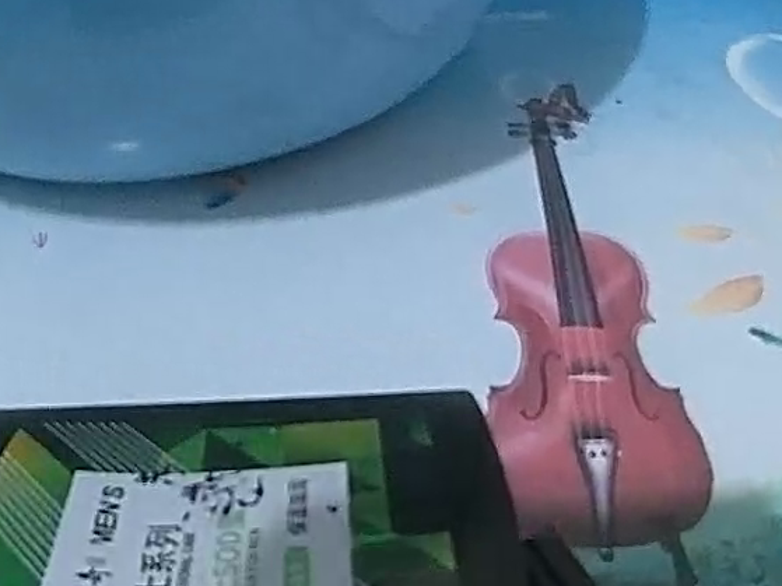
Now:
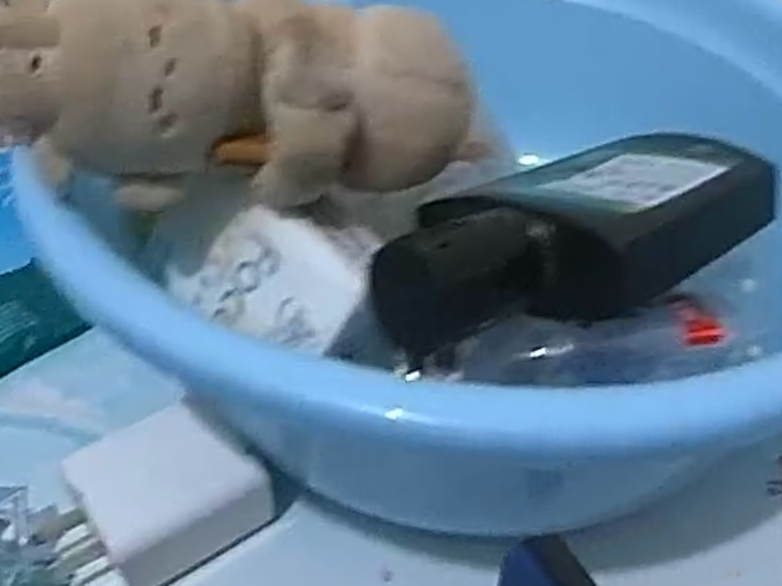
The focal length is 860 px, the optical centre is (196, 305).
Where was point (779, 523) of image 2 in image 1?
[525, 162]
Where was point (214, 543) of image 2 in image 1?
out of view
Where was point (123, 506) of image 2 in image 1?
out of view
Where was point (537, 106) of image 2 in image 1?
out of view
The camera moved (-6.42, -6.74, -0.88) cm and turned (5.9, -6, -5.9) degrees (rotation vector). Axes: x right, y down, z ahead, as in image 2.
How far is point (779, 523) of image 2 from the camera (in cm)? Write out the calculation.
Same point in image 1: (525, 162)
Lens distortion: too large to triangulate
Depth by eye: about 19.7 cm
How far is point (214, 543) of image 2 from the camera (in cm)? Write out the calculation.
Same point in image 1: out of view, so can't triangulate
Depth by eye: about 21.8 cm
